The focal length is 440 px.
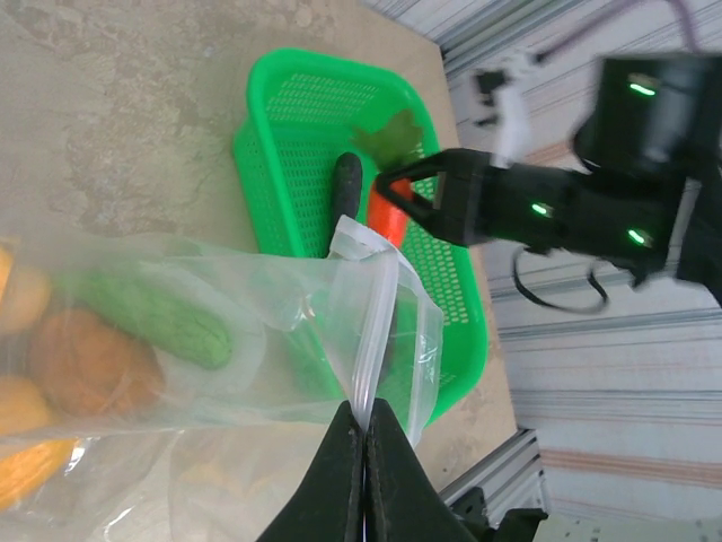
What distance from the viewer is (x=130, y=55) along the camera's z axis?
38.9 centimetres

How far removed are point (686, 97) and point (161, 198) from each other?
37.8cm

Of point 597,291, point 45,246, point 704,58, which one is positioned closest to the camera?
point 704,58

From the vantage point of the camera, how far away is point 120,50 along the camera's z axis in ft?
1.256

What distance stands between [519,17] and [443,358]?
60.8 cm

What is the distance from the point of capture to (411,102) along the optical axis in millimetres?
524

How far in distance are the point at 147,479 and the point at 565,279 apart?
67.3 cm

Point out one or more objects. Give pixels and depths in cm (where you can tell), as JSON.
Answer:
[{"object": "cucumber", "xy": [164, 322], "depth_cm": 33.8}, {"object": "zip strip", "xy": [376, 316]}]

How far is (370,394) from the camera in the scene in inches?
3.62

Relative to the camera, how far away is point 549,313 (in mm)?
762

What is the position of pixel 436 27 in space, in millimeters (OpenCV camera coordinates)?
(144, -434, 789)

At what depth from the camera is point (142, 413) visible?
0.327 metres

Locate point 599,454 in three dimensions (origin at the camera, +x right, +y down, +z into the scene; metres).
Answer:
(0.402, 0.308, 0.720)

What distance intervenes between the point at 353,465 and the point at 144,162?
38.2 cm

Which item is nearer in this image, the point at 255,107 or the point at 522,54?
the point at 522,54

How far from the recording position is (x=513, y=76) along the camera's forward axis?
28.6cm

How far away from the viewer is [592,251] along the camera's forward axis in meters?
0.279

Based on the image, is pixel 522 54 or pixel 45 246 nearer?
pixel 522 54
